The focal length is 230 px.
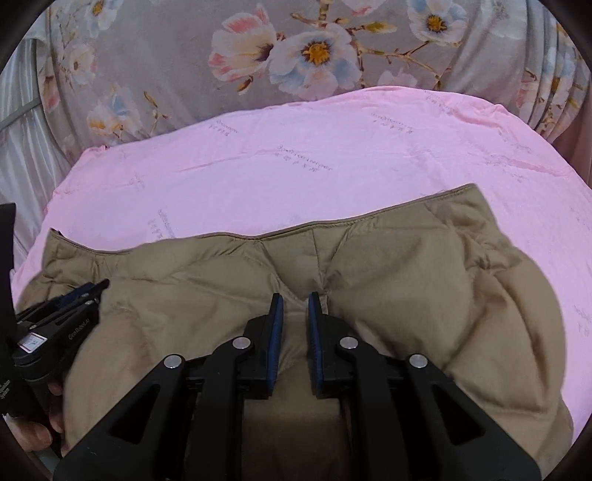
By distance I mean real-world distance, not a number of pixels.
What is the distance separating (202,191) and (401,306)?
29.7 cm

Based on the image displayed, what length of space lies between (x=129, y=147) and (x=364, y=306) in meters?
0.76

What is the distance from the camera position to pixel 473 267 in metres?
0.13

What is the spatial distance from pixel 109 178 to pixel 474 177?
75.4cm

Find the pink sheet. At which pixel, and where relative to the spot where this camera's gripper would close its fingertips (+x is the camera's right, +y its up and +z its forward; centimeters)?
[333,155], offset (5.4, 15.9, 18.5)

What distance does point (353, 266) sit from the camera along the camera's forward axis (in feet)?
0.45

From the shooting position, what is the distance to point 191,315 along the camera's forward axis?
0.410 feet

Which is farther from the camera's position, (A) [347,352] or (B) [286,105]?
(B) [286,105]

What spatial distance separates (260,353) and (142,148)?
2.221ft

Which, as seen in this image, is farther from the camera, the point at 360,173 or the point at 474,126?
the point at 474,126

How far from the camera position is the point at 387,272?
0.13 metres

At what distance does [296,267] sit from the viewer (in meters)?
0.15

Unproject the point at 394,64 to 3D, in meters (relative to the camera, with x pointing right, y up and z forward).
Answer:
(0.237, 0.421, 0.387)

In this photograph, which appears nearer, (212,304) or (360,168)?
(212,304)

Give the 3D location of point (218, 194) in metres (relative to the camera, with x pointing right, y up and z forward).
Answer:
(-0.106, 0.063, 0.296)

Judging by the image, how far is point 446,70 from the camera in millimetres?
356

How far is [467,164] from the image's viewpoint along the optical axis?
25.7 centimetres

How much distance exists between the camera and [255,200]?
0.27 metres
